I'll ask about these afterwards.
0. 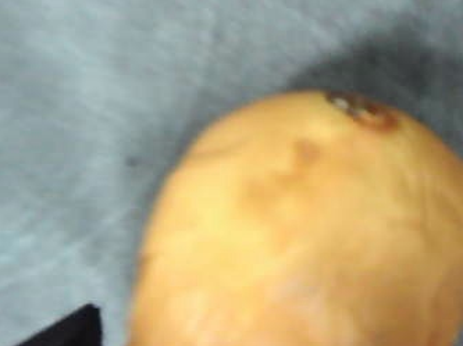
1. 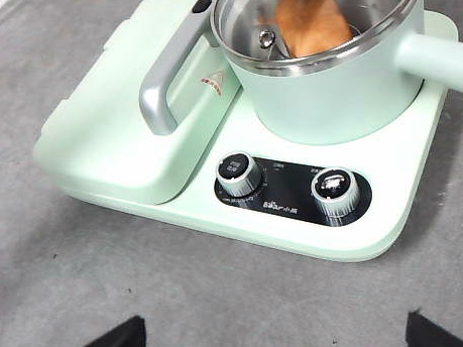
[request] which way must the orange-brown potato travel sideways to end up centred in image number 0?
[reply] left
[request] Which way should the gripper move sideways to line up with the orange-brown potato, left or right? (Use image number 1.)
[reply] right
